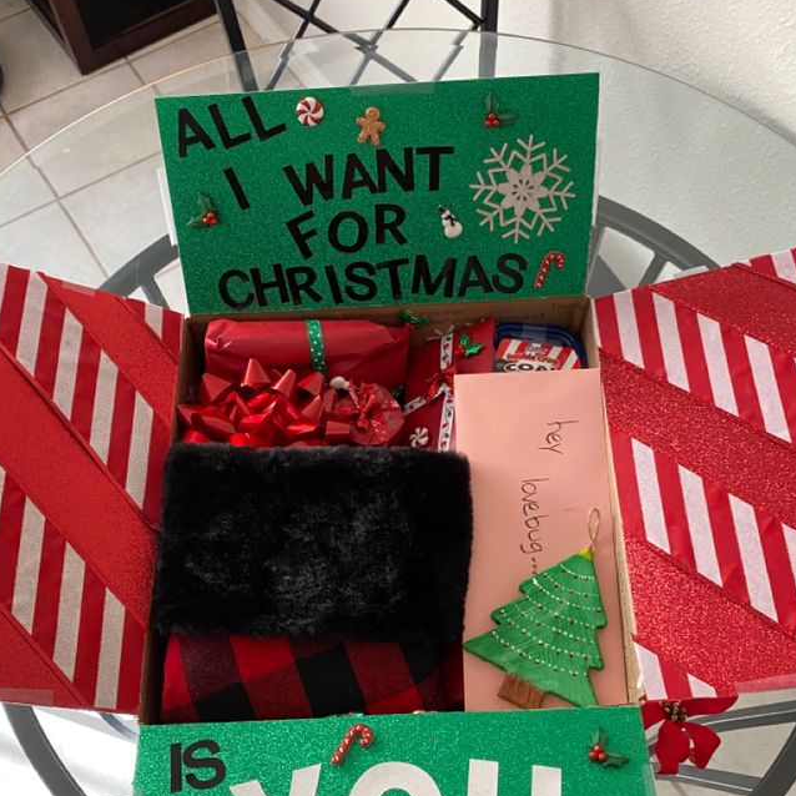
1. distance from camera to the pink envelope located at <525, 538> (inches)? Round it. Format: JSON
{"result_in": 39}
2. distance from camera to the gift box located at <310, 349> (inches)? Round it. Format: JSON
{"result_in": 43}
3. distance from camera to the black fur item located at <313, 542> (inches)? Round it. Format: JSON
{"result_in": 38}
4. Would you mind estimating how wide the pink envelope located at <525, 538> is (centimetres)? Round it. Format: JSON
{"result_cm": 9}
